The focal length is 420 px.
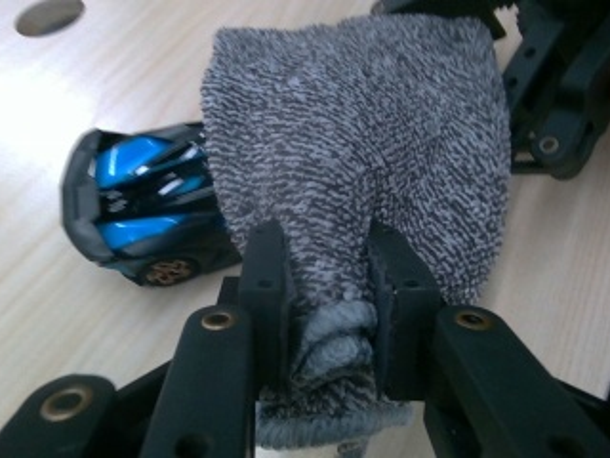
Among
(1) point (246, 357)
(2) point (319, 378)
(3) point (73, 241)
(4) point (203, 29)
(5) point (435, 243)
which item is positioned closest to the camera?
(1) point (246, 357)

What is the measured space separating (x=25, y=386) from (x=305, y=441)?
4.96 inches

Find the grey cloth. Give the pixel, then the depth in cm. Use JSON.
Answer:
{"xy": [355, 144], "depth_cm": 10.6}

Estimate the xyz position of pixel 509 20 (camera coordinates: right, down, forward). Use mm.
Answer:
(119, -121, 246)

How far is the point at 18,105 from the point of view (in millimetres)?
235

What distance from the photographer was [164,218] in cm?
15.6

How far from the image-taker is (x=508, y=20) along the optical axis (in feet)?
0.809

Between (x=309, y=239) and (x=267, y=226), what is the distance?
1.2 cm

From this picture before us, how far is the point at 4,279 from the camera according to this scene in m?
0.176

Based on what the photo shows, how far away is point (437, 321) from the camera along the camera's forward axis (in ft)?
0.240

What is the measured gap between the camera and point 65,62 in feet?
0.836

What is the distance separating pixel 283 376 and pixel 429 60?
0.103 meters

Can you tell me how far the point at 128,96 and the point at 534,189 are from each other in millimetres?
217

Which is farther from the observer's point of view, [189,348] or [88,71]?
[88,71]

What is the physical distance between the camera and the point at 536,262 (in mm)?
170

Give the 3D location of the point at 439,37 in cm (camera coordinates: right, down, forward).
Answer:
(4.3, -6.2, 13.6)

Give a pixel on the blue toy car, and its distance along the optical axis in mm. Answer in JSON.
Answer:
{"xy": [140, 205], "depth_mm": 160}

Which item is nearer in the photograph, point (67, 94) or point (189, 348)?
point (189, 348)

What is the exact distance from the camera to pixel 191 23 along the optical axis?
0.268 m
